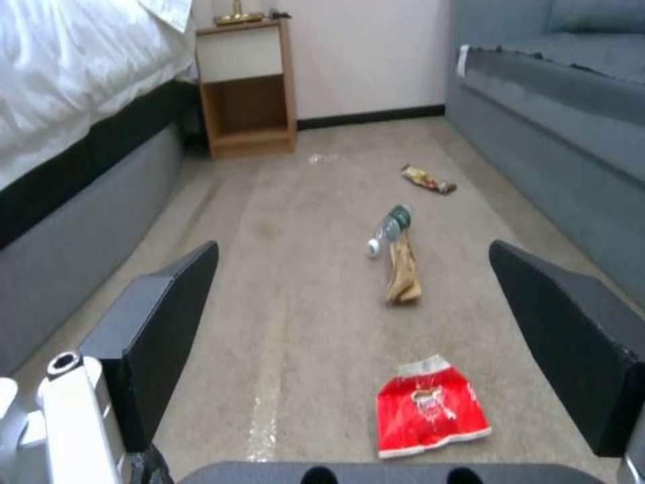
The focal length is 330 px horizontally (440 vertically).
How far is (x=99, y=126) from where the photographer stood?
899mm

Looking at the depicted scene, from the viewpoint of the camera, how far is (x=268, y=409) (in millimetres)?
554

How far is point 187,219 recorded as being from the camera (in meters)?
1.14

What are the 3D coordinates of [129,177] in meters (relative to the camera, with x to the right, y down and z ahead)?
(-0.606, -0.158, 1.016)

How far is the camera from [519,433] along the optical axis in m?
0.48

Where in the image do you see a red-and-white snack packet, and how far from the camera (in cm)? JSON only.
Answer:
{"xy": [431, 406], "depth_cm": 48.1}

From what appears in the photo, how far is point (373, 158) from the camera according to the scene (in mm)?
1431

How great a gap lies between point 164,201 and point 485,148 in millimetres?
1248

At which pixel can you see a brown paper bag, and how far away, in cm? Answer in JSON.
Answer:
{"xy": [402, 270], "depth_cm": 71.5}

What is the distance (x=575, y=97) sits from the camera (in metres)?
0.77

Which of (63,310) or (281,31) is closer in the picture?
(63,310)

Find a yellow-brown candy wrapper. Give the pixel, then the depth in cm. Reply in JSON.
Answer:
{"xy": [428, 179], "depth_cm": 117.0}

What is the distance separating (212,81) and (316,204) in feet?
2.38

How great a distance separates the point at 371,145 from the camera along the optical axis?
61.46 inches

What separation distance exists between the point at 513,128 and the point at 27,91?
4.130 feet

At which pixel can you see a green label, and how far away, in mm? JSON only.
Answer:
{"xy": [400, 216], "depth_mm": 886}

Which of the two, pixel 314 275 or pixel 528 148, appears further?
pixel 528 148

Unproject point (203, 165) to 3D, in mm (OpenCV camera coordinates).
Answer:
(-580, -287, 1573)

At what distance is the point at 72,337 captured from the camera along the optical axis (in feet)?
2.38

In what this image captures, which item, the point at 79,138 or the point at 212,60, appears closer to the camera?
the point at 79,138

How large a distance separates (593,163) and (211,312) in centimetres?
88.8
